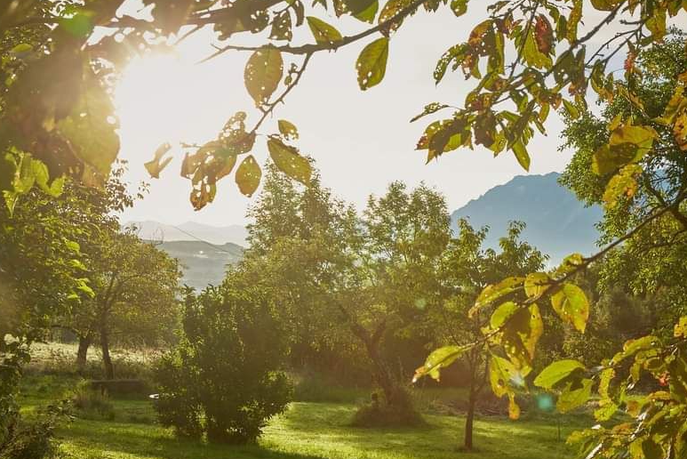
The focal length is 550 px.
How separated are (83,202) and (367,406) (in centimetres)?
1496

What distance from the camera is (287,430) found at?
1816 cm

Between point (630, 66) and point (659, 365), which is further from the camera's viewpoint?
point (630, 66)

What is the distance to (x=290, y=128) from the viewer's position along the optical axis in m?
1.18

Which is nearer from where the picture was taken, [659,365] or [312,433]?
[659,365]

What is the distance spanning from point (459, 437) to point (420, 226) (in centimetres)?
1263

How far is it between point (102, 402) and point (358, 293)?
37.6 feet

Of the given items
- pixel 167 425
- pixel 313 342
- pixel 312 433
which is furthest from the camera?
pixel 313 342

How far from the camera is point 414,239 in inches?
781

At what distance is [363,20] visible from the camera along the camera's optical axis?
39.4 inches

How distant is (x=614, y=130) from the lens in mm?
1251

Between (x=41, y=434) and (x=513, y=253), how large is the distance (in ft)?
45.4

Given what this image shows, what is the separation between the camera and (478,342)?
1.35m

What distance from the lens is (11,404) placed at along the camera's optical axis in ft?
21.2

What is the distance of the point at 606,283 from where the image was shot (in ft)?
45.6

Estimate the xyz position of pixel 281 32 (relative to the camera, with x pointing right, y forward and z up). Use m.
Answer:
(-0.12, 1.08, 0.38)

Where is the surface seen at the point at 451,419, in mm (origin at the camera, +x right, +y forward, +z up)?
(4345, 21779, -7658)

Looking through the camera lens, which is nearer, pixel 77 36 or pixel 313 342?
pixel 77 36

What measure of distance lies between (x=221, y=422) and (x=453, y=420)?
1082 cm

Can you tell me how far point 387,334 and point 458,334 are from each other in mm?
13982

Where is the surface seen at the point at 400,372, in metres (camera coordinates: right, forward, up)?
(3.11, 29.59, -7.79)

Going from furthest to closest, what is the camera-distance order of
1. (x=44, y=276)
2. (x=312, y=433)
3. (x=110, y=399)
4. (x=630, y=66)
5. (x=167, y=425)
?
(x=110, y=399) → (x=312, y=433) → (x=167, y=425) → (x=44, y=276) → (x=630, y=66)

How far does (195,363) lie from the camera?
584 inches
